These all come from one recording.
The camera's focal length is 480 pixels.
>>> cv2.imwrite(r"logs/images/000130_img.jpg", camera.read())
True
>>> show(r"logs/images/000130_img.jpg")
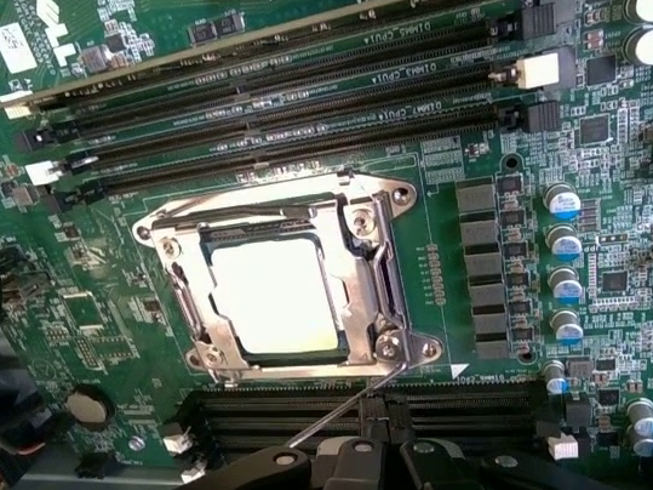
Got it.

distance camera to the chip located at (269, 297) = 16.2 centimetres.
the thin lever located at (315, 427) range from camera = 17.9 centimetres.
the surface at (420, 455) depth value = 10.1 centimetres.
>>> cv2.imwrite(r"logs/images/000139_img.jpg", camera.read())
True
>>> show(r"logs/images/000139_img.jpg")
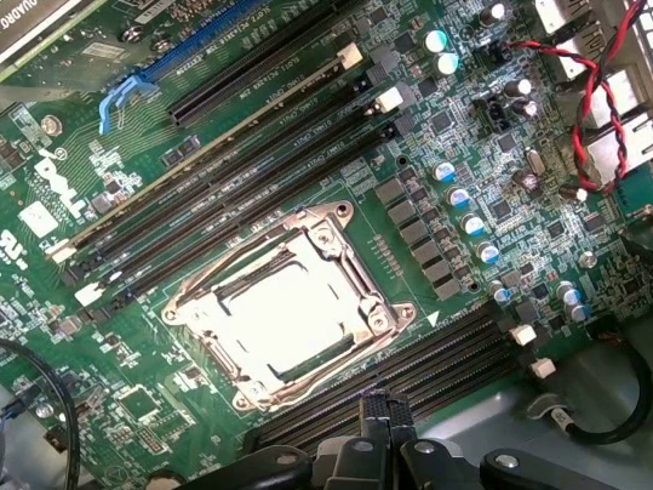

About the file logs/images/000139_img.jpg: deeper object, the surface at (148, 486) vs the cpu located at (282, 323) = The surface at (148, 486).
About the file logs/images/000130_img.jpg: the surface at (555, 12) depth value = 10.1 centimetres.
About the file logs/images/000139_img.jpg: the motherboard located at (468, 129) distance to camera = 19.4 centimetres.
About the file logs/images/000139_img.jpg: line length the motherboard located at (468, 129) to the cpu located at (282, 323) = 11.4 centimetres.
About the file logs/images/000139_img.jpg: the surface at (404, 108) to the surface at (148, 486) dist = 22.7 centimetres.
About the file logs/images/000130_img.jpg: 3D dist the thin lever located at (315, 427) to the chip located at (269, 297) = 5.6 centimetres.
